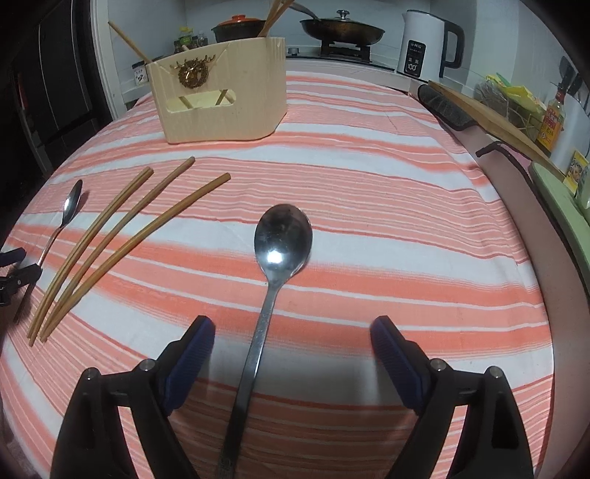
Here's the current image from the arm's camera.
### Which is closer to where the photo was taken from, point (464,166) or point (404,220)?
point (404,220)

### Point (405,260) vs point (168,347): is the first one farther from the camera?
yes

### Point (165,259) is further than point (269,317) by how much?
roughly 22 millimeters

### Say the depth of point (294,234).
roughly 127 millimeters

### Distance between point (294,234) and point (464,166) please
roughly 254 millimeters

